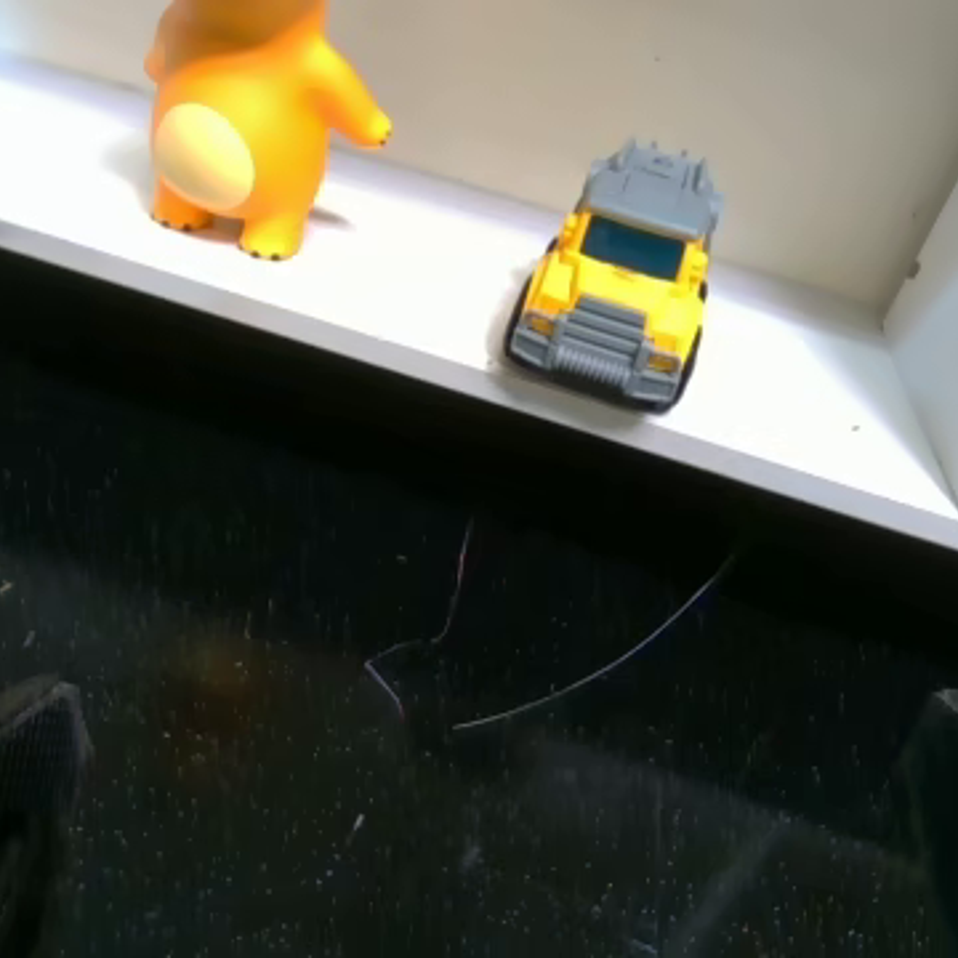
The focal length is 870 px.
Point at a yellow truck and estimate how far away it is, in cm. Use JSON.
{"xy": [602, 333], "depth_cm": 26.5}
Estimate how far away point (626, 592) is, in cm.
36.4
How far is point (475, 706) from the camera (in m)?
0.299
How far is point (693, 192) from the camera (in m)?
0.290
